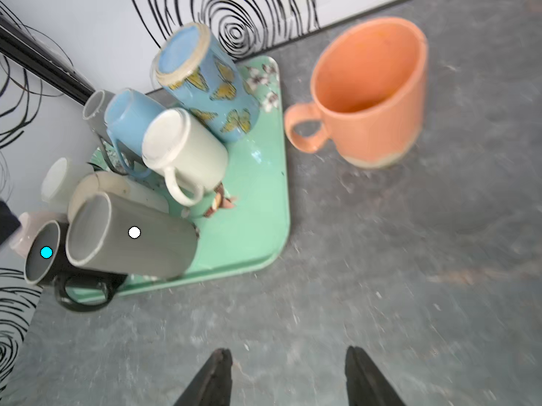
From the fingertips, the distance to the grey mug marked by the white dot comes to 23.9 cm.
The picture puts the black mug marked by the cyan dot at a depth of 31.7 cm.
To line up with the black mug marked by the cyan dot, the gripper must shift left.
